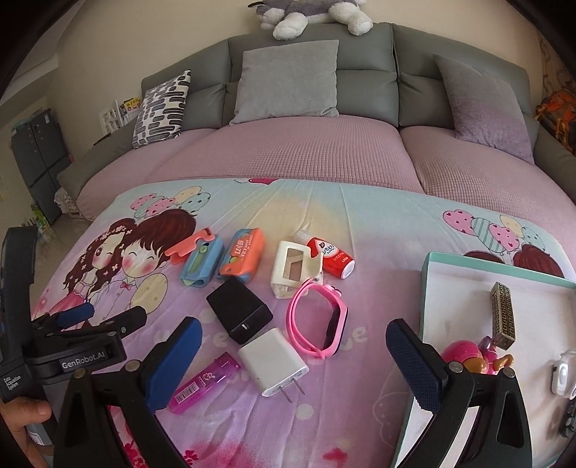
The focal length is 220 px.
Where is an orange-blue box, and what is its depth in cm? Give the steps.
Location: (243, 256)
Edge pixels: (228, 247), (260, 259)
Size in pixels = sqrt((260 - 228)**2 + (259 - 247)**2) = 34 px
Physical size ~ 3.9 cm
Distance = focal length * physical size / size in pixels = 220 * 3.9 / 34 = 25.2 cm
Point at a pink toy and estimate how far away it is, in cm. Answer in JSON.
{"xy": [464, 355], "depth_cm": 10.7}
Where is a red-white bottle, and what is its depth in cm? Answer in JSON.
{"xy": [329, 256], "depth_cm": 21.9}
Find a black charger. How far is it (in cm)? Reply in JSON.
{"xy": [238, 311], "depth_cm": 18.0}
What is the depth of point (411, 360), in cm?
7.7
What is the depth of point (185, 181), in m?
0.435
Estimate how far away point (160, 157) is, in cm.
67.2
